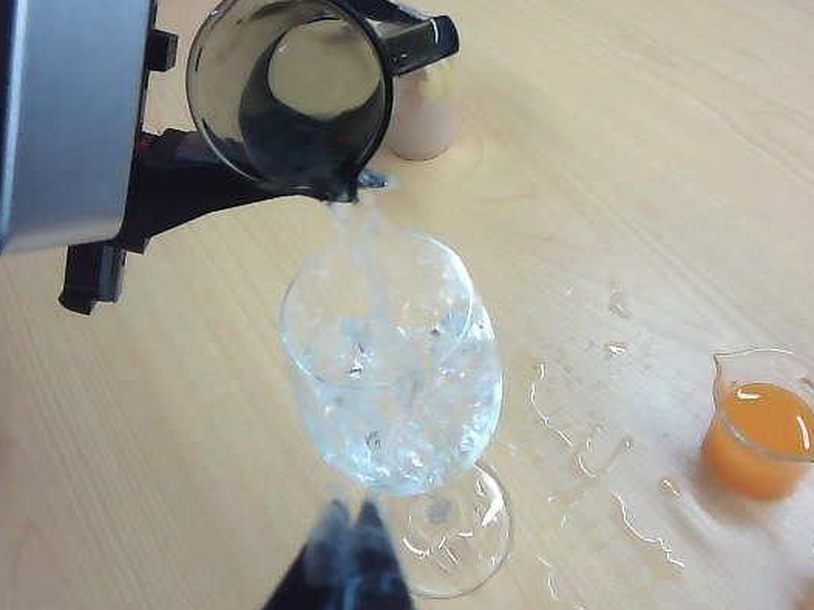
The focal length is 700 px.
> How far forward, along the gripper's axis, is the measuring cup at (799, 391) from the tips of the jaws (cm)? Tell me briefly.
Close to 20.2 cm.
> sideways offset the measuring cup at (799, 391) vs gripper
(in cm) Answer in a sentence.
It's 19.3 cm right.
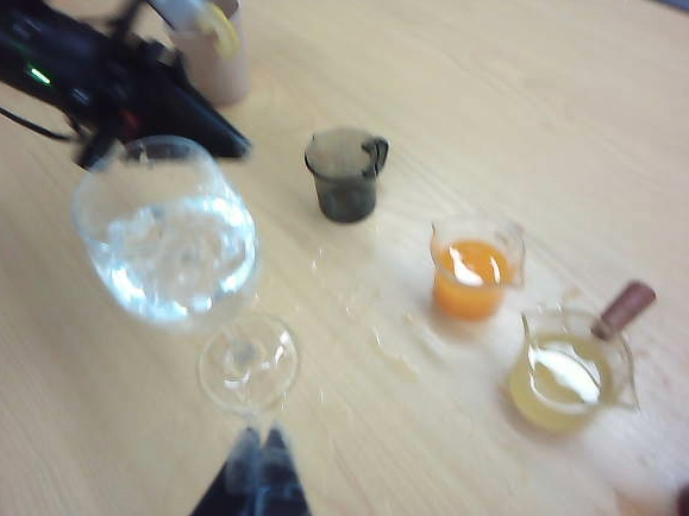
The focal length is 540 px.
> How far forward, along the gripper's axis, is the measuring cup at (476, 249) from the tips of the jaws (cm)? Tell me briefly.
Close to 25.5 cm.
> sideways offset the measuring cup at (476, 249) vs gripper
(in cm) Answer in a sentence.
It's 11.6 cm right.
